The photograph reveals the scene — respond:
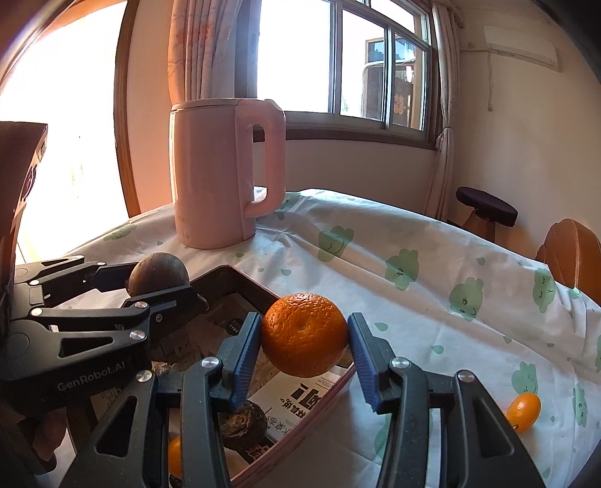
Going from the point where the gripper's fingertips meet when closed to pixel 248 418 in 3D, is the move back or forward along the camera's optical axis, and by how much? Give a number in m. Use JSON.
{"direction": "back", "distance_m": 0.018}

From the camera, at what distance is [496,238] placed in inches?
63.13

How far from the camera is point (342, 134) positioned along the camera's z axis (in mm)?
1197

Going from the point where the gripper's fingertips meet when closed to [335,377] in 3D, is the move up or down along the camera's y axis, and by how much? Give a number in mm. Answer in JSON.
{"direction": "down", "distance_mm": 52}

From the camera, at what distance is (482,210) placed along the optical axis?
137.8 cm

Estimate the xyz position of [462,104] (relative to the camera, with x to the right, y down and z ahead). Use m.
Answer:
(1.555, -1.504, 1.465)

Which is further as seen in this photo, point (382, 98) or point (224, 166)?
point (382, 98)

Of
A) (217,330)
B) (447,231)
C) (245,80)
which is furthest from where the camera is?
(245,80)

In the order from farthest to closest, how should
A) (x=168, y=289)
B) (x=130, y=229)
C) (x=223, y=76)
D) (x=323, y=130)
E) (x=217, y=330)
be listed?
(x=323, y=130) → (x=223, y=76) → (x=130, y=229) → (x=217, y=330) → (x=168, y=289)

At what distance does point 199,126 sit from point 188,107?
0.032 meters

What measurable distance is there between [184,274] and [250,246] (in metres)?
0.189

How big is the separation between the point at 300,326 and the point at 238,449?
96 mm

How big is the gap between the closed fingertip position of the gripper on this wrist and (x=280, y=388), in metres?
0.068

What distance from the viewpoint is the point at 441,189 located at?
1.799 meters

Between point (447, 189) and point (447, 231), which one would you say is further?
point (447, 189)

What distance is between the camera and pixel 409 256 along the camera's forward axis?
0.879 ft

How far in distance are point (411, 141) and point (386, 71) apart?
606 mm

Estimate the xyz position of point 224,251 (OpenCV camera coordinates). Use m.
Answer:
(-0.113, -0.010, 0.318)

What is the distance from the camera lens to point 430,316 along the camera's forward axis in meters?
0.215

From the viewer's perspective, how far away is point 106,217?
2.473ft

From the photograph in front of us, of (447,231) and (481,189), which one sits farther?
(481,189)

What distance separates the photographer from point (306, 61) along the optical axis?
945mm

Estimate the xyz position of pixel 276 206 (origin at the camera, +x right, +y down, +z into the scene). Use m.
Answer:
(-0.037, -0.071, 0.310)

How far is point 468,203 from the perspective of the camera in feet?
4.772

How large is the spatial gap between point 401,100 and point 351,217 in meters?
1.802

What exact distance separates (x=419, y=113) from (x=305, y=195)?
6.625 ft

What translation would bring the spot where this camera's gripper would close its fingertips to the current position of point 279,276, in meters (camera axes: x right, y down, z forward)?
(-0.029, -0.016, 0.144)
